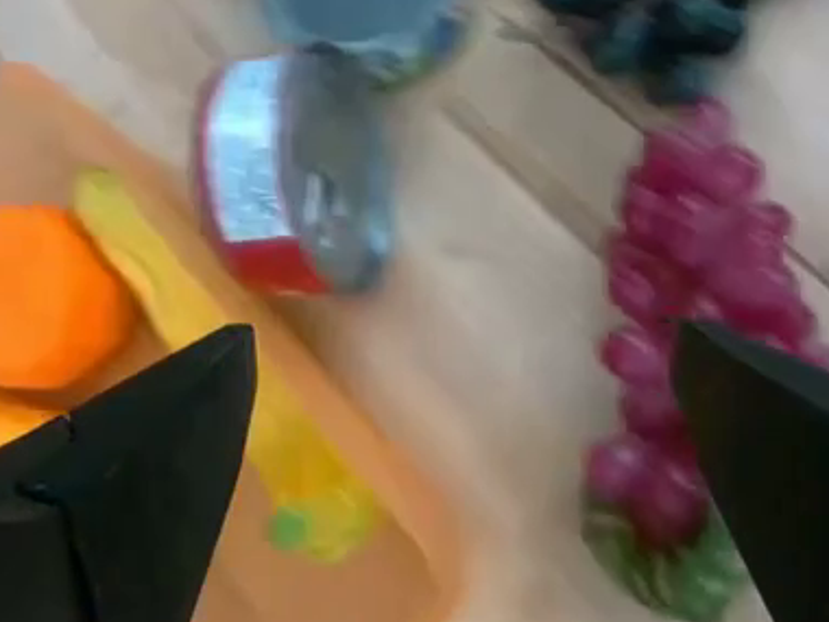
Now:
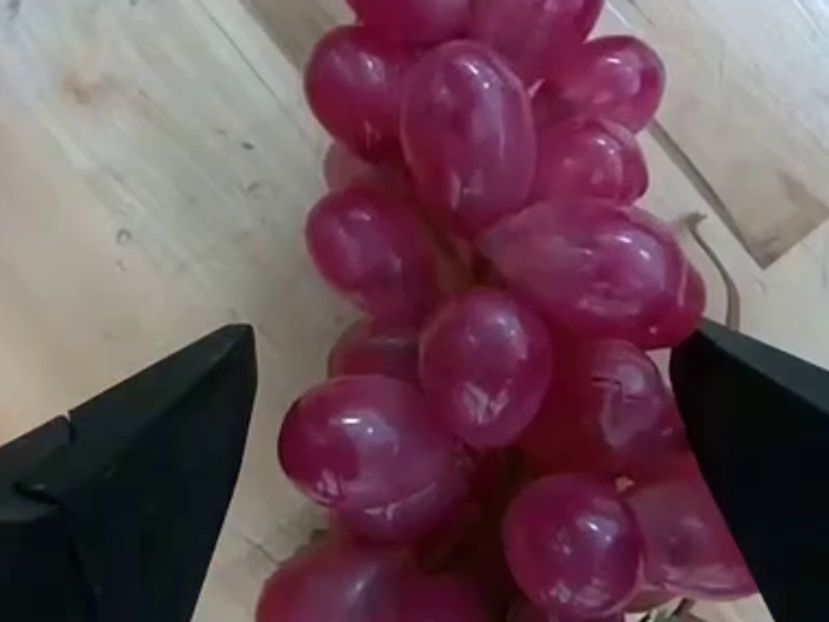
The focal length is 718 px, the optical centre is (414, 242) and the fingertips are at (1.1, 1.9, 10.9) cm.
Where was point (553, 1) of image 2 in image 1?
[731, 180]
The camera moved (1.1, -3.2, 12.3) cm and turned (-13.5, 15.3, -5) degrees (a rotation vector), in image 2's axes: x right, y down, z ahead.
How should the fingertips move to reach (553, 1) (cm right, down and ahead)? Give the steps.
In image 1: (731, 180)
Lens distortion: too large to triangulate
Depth by eye ≈ 9.8 cm
Right of the camera = (x - centre x) · depth / focal length = (553 - 414) · 9.8 / 718 = 1.9 cm
Down from the camera = (y - centre y) · depth / focal length = (1 - 242) · 9.8 / 718 = -3.3 cm
From the fingertips = (right, down, depth) - fingertips = (1.9, -3.3, 9.8) - (1.1, 1.9, 10.9) = (0.8, -5.2, -1.1) cm
Between the fingers? no
